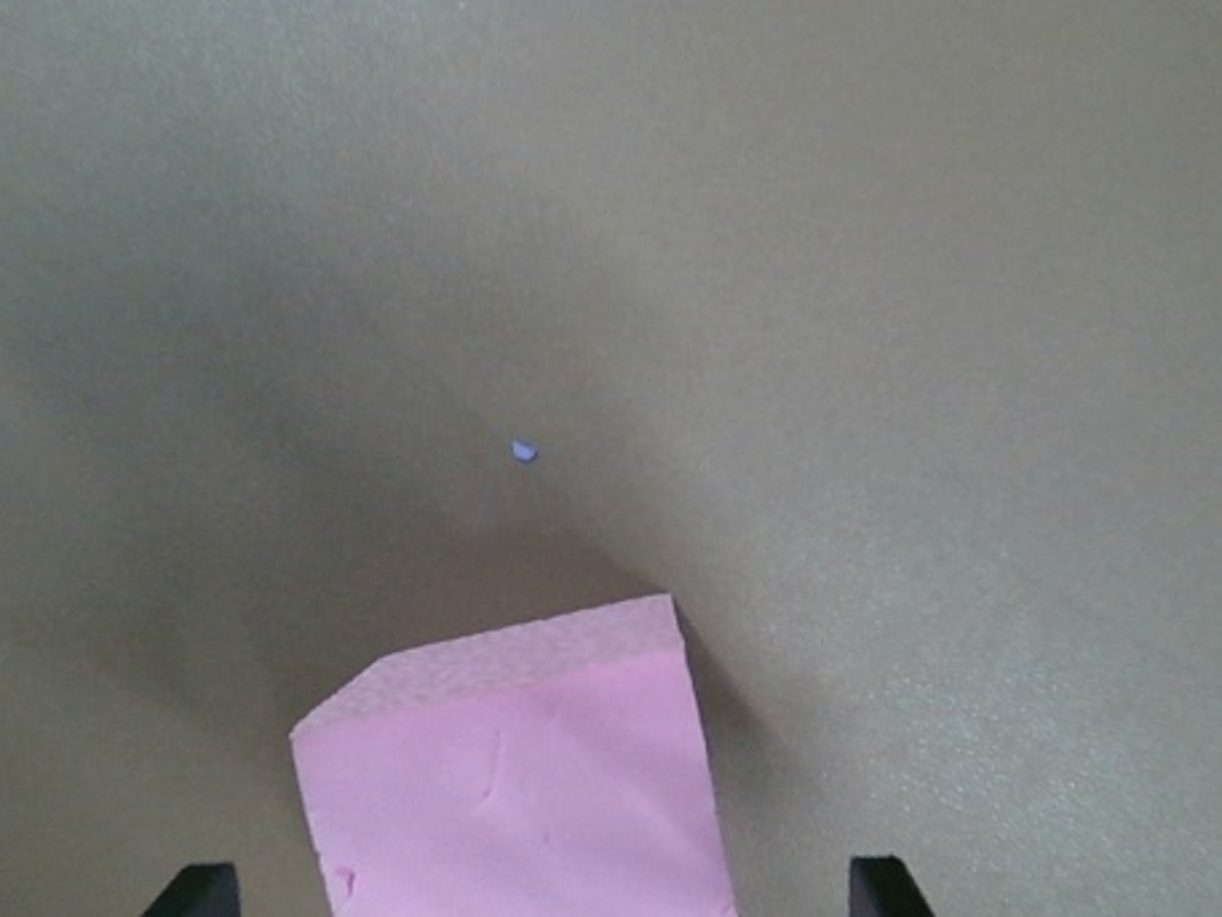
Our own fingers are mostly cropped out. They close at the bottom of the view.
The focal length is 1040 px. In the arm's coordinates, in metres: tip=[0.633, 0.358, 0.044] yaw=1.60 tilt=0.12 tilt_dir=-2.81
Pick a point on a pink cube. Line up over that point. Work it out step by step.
Pink cube: pixel (530, 902)
Going straight down, the gripper lands at: (547, 872)
Gap right in the image ≈ -0.001 m
Gap up in the image ≈ 0.000 m
Image right, in the arm's axes = (cos(yaw), sin(yaw)) = (cos(1.60), sin(1.60)) = (-0.029, 1.000)
Image up, in the arm's axes = (-sin(yaw), cos(yaw)) = (-1.000, -0.029)
Move = gap right * image right + gap up * image up = -0.001 * (-0.029, 1.000) + 0.000 * (-1.000, -0.029) = (0.000, -0.001) m
New position = tip + move = (0.633, 0.358) + (0.000, -0.001) = (0.633, 0.357) m
Length of the move = sqrt(0.000^2 + (-0.001)^2) = 0.001 m
Already lined up (within 0.02 m)? 0.001 < 0.02, so yes
